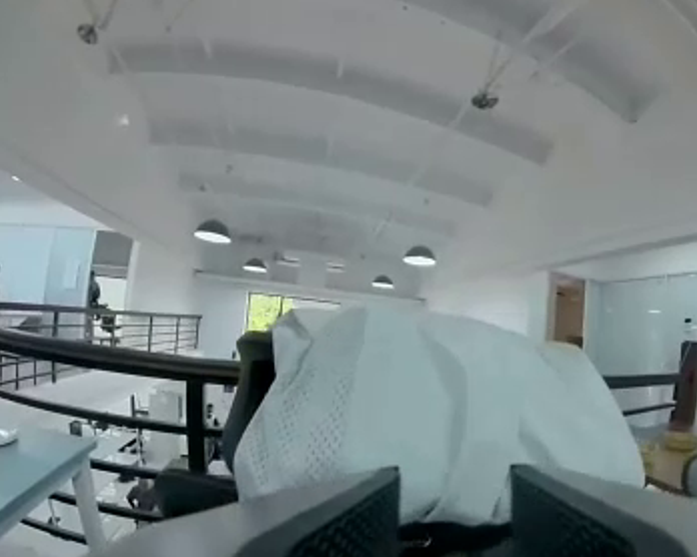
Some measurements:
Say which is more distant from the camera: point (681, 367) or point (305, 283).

point (305, 283)

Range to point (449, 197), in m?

4.91 meters

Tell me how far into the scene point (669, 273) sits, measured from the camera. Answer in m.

2.70 meters

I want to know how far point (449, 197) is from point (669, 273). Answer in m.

3.76 meters

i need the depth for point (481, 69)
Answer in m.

2.67 meters

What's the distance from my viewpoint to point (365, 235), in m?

6.91 meters

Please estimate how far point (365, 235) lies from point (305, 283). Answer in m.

1.96 meters

